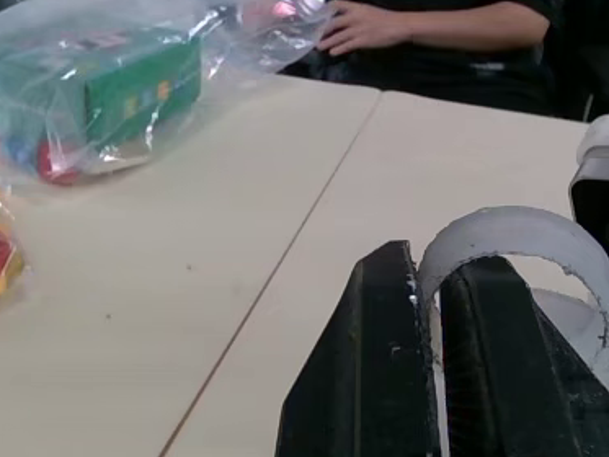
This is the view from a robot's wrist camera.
- the surface at 307,270 observed depth (inches): 18.1
- the surface at 477,337 or the surface at 178,369 in front: surface at 477,337
- extra depth of the surface at 61,95 over the surface at 271,328 (inches): 4.0
- range to the surface at 521,301 (inches): 2.9
- depth of the surface at 312,379 (inches): 2.9
